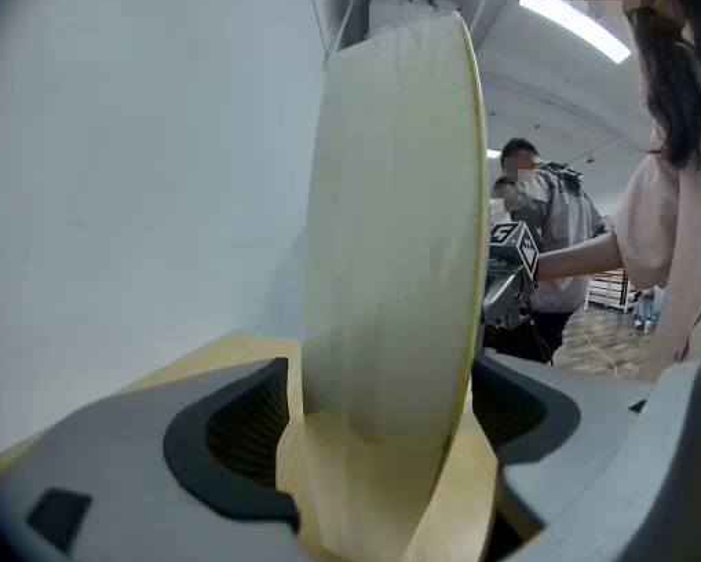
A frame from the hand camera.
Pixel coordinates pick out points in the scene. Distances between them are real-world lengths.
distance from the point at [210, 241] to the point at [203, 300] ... 0.144 m
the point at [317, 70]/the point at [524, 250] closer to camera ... the point at [524, 250]
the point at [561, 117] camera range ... 1.622 m
